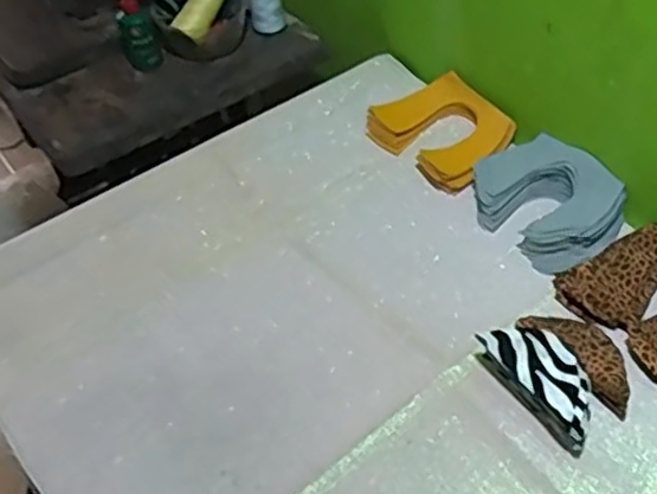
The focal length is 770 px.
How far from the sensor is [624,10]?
660mm

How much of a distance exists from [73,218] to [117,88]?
24.6 cm

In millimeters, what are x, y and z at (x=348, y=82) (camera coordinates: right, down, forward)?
(27, -210, 993)

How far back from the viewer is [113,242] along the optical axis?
853mm

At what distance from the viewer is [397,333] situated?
74.3cm

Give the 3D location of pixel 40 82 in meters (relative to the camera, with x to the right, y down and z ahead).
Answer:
(-0.382, -0.221, 1.096)

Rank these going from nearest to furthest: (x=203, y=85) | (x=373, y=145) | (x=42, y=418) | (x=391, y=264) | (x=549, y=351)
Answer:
(x=549, y=351), (x=42, y=418), (x=391, y=264), (x=373, y=145), (x=203, y=85)

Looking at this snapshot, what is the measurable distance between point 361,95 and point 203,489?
52.3 centimetres

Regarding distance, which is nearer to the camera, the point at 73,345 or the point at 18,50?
the point at 73,345

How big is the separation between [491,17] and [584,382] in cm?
41.9

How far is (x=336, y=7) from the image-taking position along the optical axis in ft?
3.513

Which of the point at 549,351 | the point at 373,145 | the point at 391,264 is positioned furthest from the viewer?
the point at 373,145

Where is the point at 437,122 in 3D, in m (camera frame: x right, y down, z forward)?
(0.131, -0.149, 0.914)

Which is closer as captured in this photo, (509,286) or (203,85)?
(509,286)

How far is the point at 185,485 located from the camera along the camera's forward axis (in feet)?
2.179

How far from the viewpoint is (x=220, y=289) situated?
0.806m

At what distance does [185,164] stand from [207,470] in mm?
382

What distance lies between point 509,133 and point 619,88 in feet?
0.563

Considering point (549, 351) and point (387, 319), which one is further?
point (387, 319)

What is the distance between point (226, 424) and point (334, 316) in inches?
5.70

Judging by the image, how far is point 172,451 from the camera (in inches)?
27.06

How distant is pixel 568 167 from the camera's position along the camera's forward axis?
0.811m

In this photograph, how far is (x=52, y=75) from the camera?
109.3 centimetres
